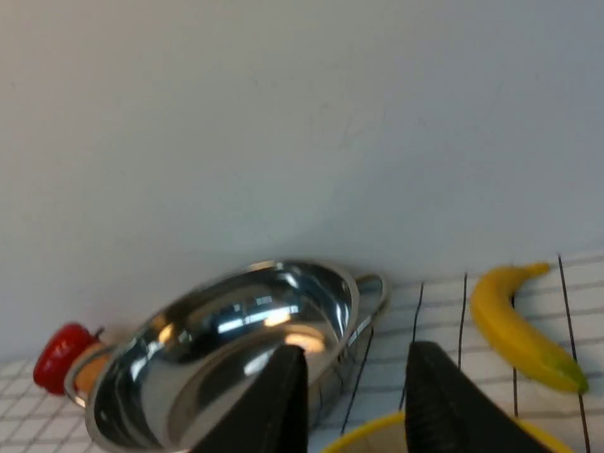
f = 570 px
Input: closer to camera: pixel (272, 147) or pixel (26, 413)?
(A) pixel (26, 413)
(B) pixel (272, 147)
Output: B
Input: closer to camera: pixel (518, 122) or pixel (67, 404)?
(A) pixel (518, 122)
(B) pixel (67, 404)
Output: A
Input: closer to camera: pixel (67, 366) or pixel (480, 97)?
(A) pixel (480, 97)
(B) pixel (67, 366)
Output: A
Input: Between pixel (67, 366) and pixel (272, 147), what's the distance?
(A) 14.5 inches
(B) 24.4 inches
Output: A
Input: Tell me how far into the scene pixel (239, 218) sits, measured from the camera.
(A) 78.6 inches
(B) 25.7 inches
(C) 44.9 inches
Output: B
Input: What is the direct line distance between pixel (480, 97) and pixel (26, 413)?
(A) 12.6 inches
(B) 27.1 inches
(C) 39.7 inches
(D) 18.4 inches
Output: B
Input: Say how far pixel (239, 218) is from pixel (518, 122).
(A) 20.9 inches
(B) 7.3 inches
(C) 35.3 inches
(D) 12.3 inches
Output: D
